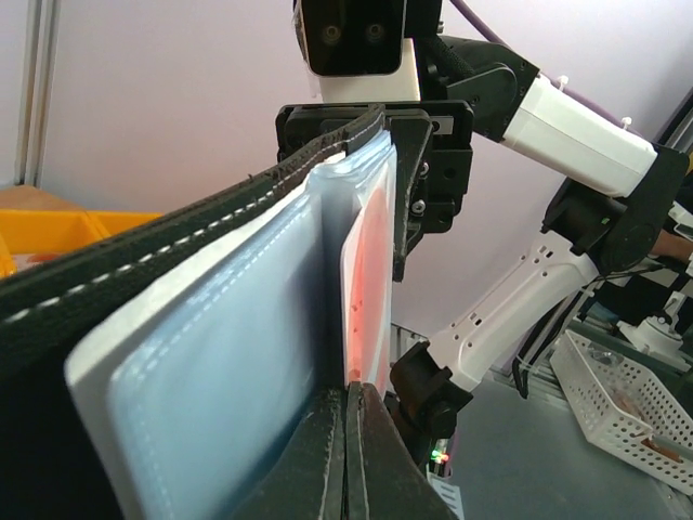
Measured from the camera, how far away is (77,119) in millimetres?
755

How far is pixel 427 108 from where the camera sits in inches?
8.47

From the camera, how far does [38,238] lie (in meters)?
0.580

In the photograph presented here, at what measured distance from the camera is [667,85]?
63.0cm

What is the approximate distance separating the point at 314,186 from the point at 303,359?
3.8cm

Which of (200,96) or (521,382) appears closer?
(200,96)

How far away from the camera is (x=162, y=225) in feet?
0.198

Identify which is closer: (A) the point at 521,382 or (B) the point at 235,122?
(B) the point at 235,122

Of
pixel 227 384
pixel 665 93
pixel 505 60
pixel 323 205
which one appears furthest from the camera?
pixel 665 93

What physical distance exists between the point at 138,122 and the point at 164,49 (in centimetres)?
13.5

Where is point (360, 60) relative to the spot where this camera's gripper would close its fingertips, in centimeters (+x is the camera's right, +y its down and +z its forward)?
(0.7, -12.0, 8.9)

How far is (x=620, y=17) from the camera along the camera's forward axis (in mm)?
605

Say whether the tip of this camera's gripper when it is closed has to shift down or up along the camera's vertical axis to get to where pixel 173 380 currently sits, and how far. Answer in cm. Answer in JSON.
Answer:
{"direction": "up", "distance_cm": 1.7}

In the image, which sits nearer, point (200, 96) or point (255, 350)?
point (255, 350)

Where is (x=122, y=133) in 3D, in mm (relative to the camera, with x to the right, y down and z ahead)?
(-395, -220, 754)

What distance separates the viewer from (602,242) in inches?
16.21

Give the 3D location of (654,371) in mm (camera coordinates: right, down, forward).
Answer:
(805, 295, 1085)

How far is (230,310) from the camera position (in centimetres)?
6.9

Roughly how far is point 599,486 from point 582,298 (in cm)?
29.6

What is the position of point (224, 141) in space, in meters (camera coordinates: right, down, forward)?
(-0.207, -0.201, 0.737)

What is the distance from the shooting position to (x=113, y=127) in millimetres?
752

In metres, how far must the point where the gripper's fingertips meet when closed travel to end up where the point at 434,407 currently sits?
0.410

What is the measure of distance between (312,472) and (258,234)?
0.132 feet

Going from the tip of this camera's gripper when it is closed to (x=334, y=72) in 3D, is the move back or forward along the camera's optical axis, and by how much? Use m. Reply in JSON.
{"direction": "forward", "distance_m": 0.094}

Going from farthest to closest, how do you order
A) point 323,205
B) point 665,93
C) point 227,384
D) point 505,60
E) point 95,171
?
point 95,171 > point 665,93 > point 505,60 > point 323,205 > point 227,384

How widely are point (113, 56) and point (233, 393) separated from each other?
2.693ft

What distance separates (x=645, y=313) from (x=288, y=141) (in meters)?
1.418
